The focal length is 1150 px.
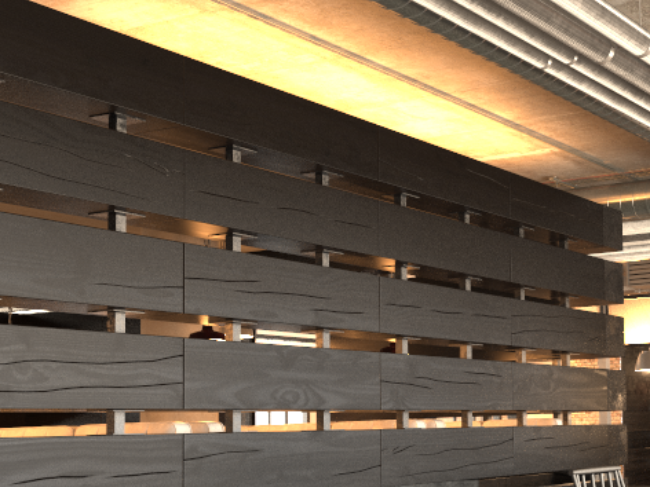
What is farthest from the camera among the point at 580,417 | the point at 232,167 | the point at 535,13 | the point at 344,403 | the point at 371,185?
the point at 580,417

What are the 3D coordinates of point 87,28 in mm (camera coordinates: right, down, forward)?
(-820, -786, 4897)

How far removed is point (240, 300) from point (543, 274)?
8.35 feet

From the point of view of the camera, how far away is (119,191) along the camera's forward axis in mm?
4911

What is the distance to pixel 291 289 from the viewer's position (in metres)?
5.54

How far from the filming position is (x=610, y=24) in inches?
173

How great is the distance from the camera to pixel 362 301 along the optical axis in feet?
19.3

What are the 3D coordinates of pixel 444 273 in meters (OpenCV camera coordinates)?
(0.64, 0.16, 6.59)

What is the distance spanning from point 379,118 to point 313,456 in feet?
8.46

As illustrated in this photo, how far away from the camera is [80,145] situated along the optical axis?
4810 millimetres

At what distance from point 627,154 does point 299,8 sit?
3.19 m

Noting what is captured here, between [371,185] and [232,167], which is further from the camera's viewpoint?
[371,185]

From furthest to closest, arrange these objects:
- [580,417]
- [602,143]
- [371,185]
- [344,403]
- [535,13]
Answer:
[580,417] → [602,143] → [371,185] → [344,403] → [535,13]

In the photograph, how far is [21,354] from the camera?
4517 mm

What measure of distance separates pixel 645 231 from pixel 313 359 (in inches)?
163

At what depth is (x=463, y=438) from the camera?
21.0 ft

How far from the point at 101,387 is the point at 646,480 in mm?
15279

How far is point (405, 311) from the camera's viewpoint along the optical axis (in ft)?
20.1

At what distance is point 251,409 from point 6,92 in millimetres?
1528

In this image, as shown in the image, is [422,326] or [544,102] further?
[544,102]

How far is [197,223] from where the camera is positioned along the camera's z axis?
5.23m

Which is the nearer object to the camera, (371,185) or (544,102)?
(371,185)

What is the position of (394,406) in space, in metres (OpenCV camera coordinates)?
(0.33, 0.82, 5.99)
